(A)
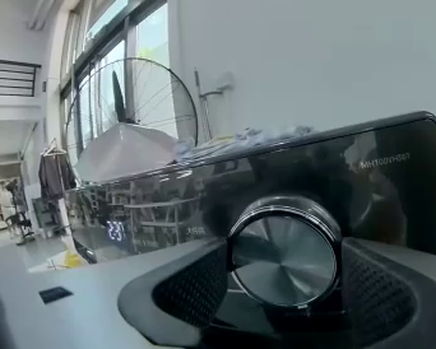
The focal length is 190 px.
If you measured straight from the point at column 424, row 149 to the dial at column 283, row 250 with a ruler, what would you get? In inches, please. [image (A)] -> Roughly 3.6 inches in a straight line.
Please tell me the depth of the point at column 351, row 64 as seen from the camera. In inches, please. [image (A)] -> Around 22.5 inches.
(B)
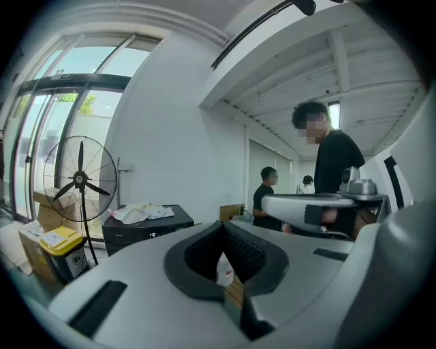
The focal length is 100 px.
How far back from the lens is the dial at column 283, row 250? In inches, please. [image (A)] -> Maybe 3.6 inches.
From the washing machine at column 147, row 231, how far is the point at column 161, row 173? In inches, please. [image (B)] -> My estimate is 32.9 inches.
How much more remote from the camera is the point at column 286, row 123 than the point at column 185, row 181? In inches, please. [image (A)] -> The point at column 286, row 123 sits 25.3 inches further back.
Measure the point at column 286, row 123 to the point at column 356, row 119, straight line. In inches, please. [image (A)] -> It's about 12.1 inches.
